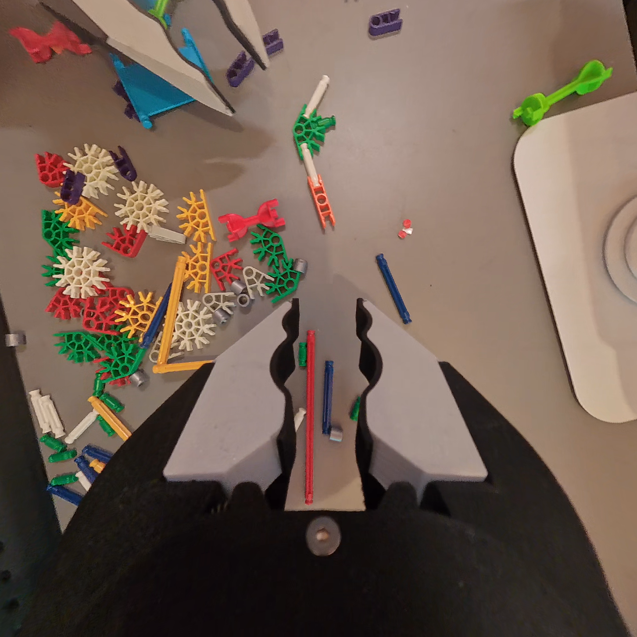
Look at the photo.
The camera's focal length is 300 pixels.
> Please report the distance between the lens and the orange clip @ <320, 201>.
22.6 centimeters
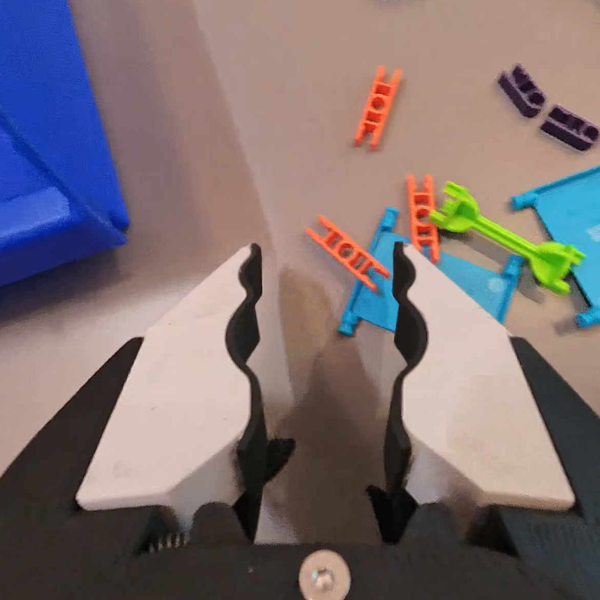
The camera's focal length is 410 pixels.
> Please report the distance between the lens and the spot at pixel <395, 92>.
18.1 centimeters
